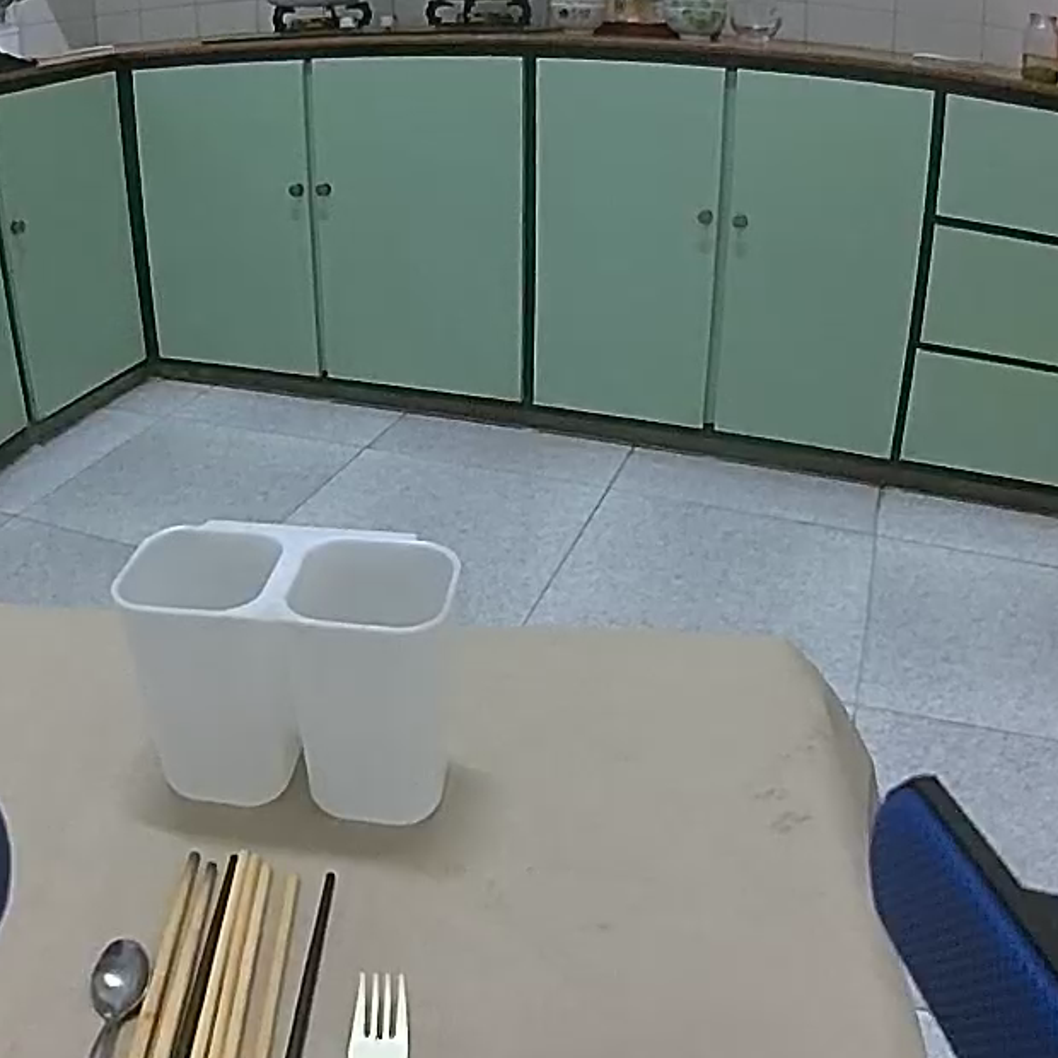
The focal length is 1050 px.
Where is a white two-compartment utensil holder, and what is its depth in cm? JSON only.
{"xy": [280, 645], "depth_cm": 44.9}
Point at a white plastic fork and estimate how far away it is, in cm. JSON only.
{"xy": [384, 992], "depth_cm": 40.6}
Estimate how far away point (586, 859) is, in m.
0.47
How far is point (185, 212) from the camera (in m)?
2.23
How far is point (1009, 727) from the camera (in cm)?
126.3
